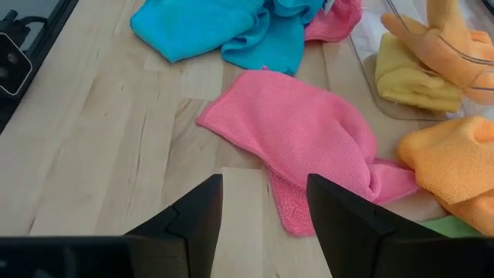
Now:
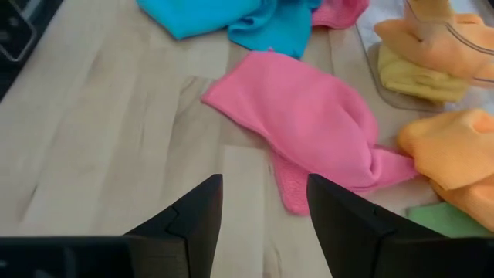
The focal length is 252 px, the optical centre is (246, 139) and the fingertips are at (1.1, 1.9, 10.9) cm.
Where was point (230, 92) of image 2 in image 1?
[225, 113]
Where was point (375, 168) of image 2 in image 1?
[374, 185]
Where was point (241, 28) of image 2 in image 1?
[234, 48]
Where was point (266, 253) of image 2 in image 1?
[266, 277]
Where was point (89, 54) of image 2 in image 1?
[85, 82]
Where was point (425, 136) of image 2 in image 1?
[425, 148]
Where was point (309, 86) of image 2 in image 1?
[304, 103]
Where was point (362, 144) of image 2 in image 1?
[360, 161]
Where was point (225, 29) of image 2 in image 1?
[218, 50]
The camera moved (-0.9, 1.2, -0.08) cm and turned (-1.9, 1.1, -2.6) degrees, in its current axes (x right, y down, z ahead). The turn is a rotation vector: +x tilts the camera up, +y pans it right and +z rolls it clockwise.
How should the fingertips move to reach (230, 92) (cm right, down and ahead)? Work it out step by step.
In image 1: (225, 113)
Lens distortion: small
With the camera's turn undone = (225, 113) rotated by (1.9, -1.1, 2.6) degrees = (221, 103)
Parallax in y = 103 − 92 = 11 px
Pixels from centre = 103 − 139 = -36 px
Depth = (focal length × move down − pixels from centre × move ahead) ÷ parallax = (252 × 1.2 − (-36) × (-0.08)) ÷ 11 = (302.4 − 2.88) ÷ 11 = 299.52 ÷ 11 = 27.2 cm
Right of the camera = (x − centre x) × depth ÷ focal length = (230 − 246) × 27.2 ÷ 252 = -1.7 cm
Down from the camera = (y − centre y) × depth ÷ focal length = (92 − 139) × 27.2 ÷ 252 = -5.1 cm
Offset = (right, down, depth) − fingertips = (-1.7, -5.1, 27.2) − (1.1, 1.9, 10.9) = (-2.8, -7.0, 16.3) cm
Would closing now pinch that exact spot? no
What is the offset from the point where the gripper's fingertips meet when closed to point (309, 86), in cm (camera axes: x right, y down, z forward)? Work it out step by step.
In image 1: (304, 103)
Lens distortion: small
With the camera's turn undone = (304, 103) rotated by (1.9, -1.1, 2.6) degrees = (301, 97)
Parallax in y = 97 − 86 = 11 px
Pixels from centre = 97 − 139 = -42 px
Depth = (focal length × move down − pixels from centre × move ahead) ÷ parallax = (252 × 1.2 − (-42) × (-0.08)) ÷ 11 = (302.4 − 3.36) ÷ 11 = 299.04 ÷ 11 = 27.2 cm
Right of the camera = (x − centre x) × depth ÷ focal length = (309 − 246) × 27.2 ÷ 252 = 6.8 cm
Down from the camera = (y − centre y) × depth ÷ focal length = (86 − 139) × 27.2 ÷ 252 = -5.7 cm
Offset = (right, down, depth) − fingertips = (6.8, -5.7, 27.2) − (1.1, 1.9, 10.9) = (5.7, -7.6, 16.3) cm
Would closing now pinch that exact spot? no
